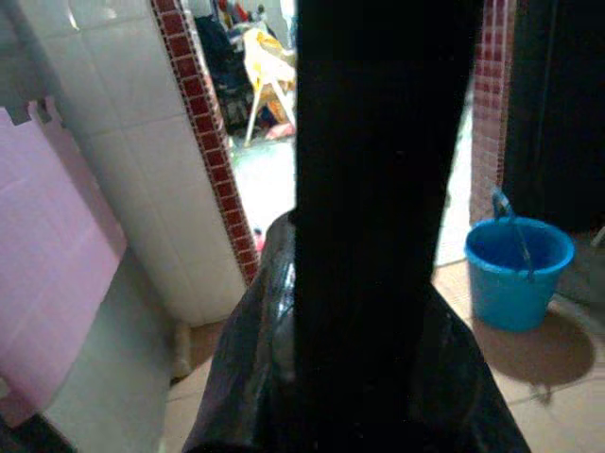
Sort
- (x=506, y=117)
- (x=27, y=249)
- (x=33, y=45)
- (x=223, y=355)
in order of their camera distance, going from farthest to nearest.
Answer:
(x=506, y=117), (x=33, y=45), (x=27, y=249), (x=223, y=355)

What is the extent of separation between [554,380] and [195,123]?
110.4cm

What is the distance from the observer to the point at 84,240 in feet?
2.68

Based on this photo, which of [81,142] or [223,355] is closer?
[223,355]

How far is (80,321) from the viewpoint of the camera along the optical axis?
71.3 cm

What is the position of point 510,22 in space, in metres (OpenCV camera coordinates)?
(0.556, -0.541, 1.045)

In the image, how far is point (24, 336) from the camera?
570 millimetres

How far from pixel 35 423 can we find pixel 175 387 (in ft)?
1.90

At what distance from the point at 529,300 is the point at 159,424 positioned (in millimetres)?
971

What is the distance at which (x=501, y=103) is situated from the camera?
1167 millimetres

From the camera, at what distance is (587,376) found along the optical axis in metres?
0.93

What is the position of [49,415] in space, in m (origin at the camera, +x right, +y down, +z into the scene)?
(-0.392, 0.298, 0.595)

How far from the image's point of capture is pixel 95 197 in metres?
0.93

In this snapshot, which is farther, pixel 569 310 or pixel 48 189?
pixel 569 310

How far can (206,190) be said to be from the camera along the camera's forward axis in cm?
111.3

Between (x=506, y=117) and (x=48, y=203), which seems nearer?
(x=48, y=203)

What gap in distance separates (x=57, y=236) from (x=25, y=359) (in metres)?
0.25

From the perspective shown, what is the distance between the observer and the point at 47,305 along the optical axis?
0.64m

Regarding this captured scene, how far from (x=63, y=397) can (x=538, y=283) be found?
1.02 m

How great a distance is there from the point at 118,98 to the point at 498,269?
1.04m

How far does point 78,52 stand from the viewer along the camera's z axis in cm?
91.8

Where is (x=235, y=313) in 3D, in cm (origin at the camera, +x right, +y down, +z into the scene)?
(-1.3, 1.7, 7.0)

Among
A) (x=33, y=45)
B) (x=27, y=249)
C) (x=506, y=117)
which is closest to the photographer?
(x=27, y=249)
